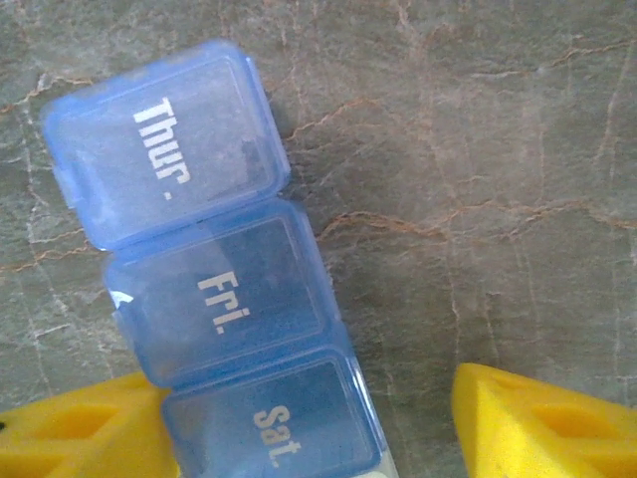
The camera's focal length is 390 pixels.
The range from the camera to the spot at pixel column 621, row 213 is 9.0 cm.
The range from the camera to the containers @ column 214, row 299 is 7.3 cm.
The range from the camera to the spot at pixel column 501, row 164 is 8.9 cm.
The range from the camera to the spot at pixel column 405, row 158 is 9.0 cm.
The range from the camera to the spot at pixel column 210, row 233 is 7.1 cm.
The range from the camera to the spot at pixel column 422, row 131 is 8.9 cm.
